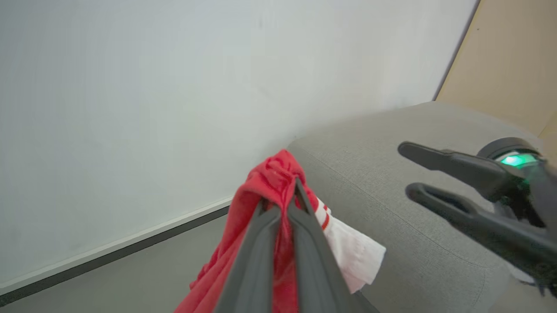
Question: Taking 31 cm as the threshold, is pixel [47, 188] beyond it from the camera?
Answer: yes

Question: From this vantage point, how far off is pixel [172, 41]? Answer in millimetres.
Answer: approximately 433 mm

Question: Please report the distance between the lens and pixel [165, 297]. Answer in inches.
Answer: approximately 21.5 in

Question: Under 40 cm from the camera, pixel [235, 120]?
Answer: no

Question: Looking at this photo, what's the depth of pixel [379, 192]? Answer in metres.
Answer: approximately 0.461 m

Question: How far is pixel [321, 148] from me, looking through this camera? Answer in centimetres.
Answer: approximately 59.6 cm

